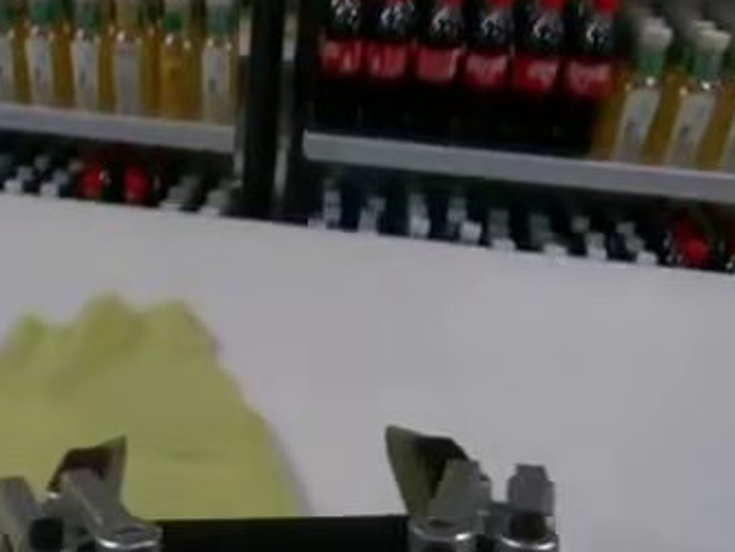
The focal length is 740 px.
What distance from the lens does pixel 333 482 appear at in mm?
402

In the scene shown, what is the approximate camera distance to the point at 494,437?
457mm

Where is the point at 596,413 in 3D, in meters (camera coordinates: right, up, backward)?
(0.142, -0.088, -0.493)

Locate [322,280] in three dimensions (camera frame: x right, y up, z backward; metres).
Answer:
(-0.038, -0.004, -0.595)

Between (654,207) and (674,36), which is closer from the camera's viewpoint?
(674,36)

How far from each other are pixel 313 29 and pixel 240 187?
0.836ft

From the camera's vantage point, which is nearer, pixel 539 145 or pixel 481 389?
pixel 481 389

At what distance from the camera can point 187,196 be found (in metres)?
1.260

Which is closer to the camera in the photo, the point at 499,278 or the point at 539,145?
the point at 499,278

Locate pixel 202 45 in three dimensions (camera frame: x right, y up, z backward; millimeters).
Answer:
(-255, 355, -1114)

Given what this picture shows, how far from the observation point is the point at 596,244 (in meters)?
1.261

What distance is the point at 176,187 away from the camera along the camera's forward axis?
1278mm

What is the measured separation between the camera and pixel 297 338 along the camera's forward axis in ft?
1.706

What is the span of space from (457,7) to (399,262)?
0.584 metres

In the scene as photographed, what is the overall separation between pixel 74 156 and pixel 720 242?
1124mm

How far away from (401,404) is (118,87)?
0.864 metres

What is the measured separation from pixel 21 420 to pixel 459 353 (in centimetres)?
29.6

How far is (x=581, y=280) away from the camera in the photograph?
2.146 feet

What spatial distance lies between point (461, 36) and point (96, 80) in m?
0.561

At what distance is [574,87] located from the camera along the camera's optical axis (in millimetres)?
1114

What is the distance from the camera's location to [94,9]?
1089 millimetres

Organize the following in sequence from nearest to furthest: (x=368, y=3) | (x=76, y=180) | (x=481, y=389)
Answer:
(x=481, y=389), (x=368, y=3), (x=76, y=180)

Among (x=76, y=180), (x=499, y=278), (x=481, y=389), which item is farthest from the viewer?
(x=76, y=180)
